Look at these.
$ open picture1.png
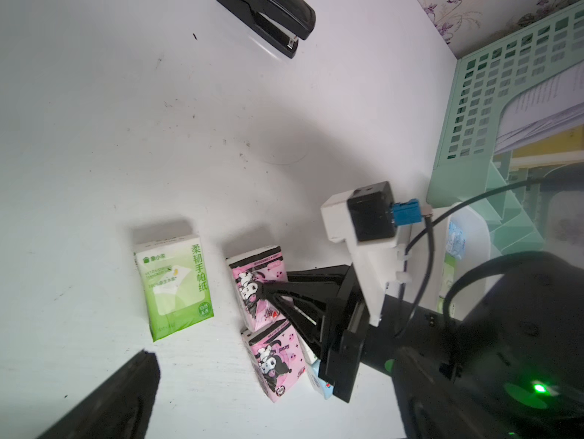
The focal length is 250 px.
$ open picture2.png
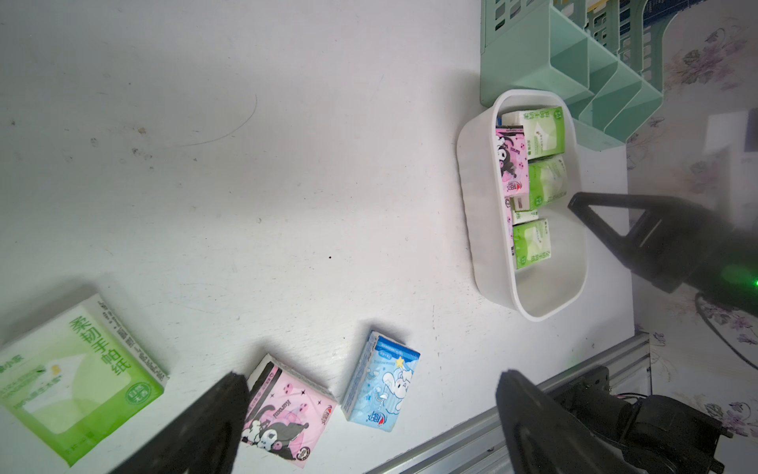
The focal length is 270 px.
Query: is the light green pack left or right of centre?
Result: Left.
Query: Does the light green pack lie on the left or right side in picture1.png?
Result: Left.
